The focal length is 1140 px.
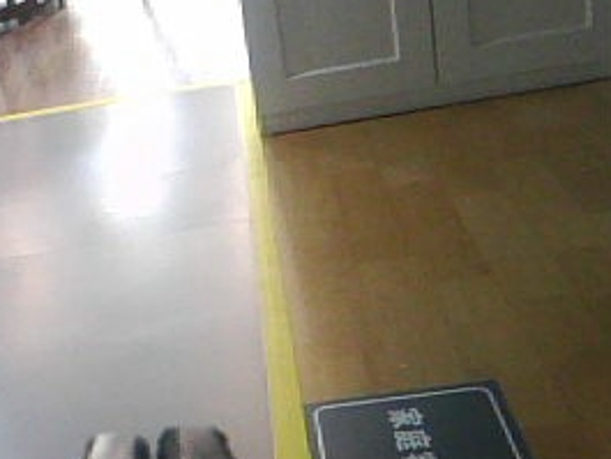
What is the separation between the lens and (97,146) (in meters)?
3.107

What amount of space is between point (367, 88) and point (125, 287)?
97.2cm

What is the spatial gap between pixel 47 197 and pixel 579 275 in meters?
1.351

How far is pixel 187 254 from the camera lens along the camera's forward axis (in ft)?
7.795

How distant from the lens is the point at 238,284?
221.6cm

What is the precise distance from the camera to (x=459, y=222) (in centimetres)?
232.9

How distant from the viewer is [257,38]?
287.0 cm

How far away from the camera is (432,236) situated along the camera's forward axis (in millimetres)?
2290

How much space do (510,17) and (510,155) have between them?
0.481 m

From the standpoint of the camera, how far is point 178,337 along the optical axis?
205.4cm

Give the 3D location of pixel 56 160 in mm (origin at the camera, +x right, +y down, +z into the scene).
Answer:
(-679, -191, 3063)

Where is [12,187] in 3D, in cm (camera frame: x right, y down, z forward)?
(-76.0, -10.9, 290.2)

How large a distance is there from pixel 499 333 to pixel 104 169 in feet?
4.396

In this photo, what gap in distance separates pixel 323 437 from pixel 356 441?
49 mm

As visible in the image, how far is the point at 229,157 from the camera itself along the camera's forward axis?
2.866 m

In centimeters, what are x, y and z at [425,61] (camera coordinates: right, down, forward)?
(29.8, -42.4, 293.1)

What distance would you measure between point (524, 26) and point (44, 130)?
54.47 inches

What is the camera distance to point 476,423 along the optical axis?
5.591 ft
